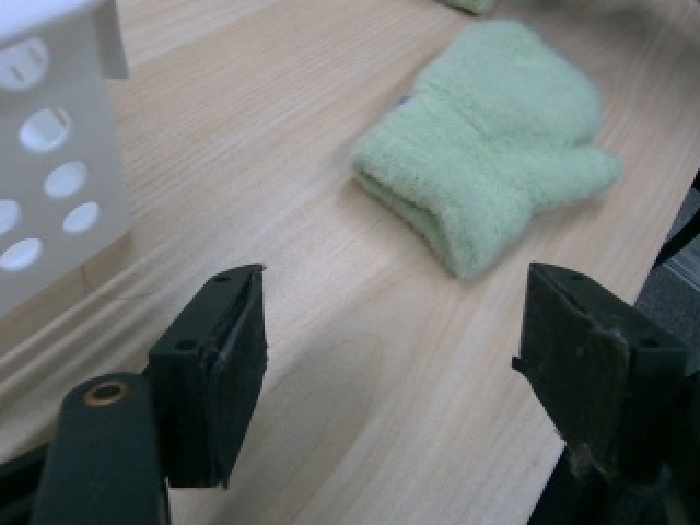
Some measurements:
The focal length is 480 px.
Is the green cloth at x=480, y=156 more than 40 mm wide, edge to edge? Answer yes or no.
Yes
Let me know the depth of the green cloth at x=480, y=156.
6.2 in
